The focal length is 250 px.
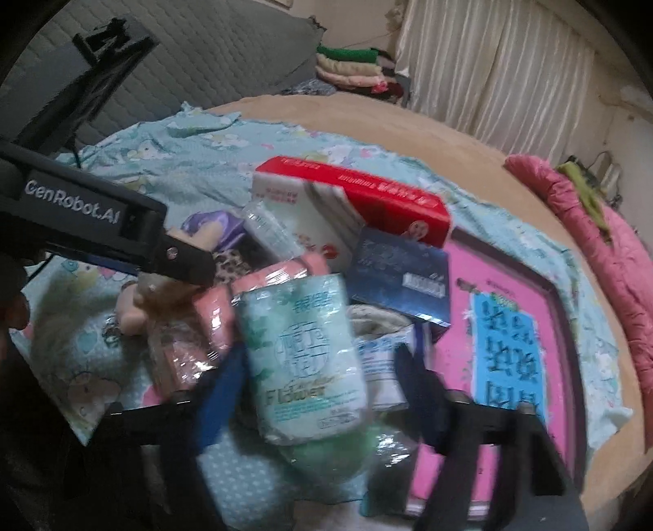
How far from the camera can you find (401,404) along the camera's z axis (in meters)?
0.12

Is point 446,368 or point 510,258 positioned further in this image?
point 510,258

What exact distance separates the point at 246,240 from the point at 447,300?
144 millimetres

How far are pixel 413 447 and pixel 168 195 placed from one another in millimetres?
380

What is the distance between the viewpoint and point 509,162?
2.677 feet

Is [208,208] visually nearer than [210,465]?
No

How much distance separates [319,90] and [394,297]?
1.41 metres

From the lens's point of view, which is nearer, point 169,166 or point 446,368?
point 446,368

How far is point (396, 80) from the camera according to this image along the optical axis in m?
1.78

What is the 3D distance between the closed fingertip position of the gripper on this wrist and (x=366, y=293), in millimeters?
42

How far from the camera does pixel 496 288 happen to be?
0.26 meters

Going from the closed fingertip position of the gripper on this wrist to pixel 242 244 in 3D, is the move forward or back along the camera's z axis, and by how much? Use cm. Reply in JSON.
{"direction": "forward", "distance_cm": 4.4}

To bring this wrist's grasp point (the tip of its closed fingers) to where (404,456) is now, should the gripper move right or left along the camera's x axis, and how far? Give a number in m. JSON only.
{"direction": "right", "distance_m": 0.046}

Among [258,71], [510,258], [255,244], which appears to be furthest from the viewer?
[258,71]

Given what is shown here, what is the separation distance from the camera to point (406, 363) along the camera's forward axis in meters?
0.10

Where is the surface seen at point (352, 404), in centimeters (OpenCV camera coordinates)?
(1.3, 5.4, 9.9)

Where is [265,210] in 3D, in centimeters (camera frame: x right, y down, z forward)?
(-4.1, -4.9, 17.3)

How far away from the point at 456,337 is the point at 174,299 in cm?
22.4

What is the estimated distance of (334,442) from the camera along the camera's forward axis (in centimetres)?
10.2

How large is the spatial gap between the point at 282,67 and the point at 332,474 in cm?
150.5

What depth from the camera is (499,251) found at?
0.28m

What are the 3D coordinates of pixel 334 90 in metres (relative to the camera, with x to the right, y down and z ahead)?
(0.079, -1.208, 1.279)

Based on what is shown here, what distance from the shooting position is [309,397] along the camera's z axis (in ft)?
0.32

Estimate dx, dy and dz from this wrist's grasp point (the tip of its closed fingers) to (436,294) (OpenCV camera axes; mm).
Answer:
(74, -27, 24)

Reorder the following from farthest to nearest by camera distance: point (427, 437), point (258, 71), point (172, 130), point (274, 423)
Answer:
point (258, 71) > point (172, 130) > point (274, 423) > point (427, 437)

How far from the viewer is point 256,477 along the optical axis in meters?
0.11
